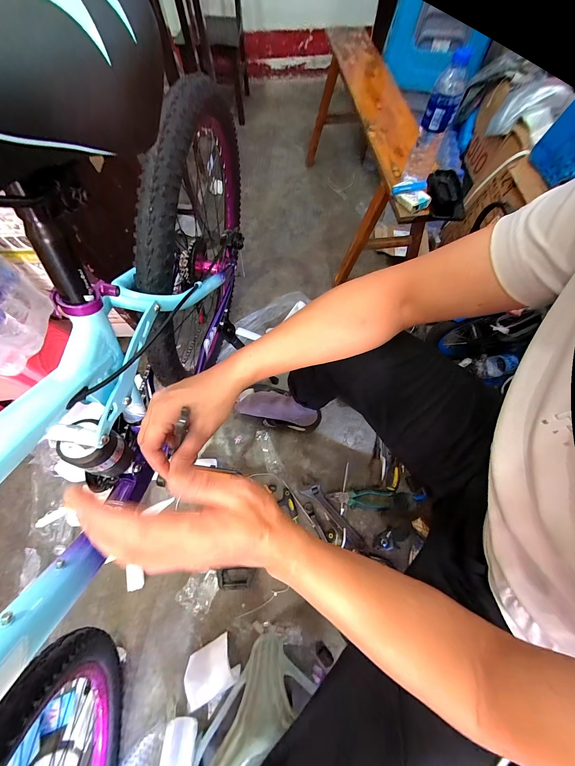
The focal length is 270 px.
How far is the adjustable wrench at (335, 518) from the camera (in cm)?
76.0
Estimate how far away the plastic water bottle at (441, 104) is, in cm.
62.1
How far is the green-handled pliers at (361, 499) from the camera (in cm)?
76.4
